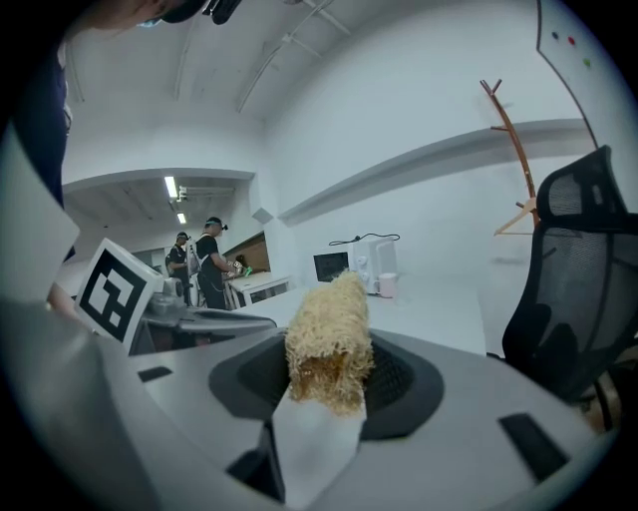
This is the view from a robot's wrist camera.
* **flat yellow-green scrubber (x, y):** Not in the image.
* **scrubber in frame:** Yes.
